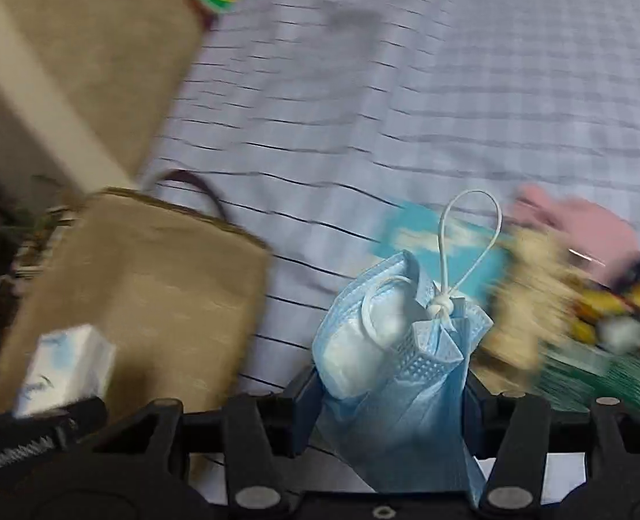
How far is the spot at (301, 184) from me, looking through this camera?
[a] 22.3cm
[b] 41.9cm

b

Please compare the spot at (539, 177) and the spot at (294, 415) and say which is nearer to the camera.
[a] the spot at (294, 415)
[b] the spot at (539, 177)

a

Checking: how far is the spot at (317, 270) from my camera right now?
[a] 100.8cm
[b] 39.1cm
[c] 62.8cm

b

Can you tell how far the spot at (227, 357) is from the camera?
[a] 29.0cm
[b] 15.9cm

a

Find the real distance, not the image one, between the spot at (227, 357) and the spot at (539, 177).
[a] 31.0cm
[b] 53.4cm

a

